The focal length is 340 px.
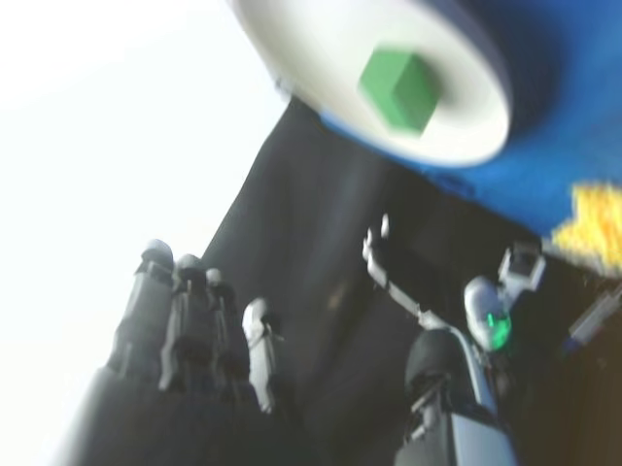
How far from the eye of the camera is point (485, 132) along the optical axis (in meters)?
0.21

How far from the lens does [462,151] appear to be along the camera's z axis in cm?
24.6
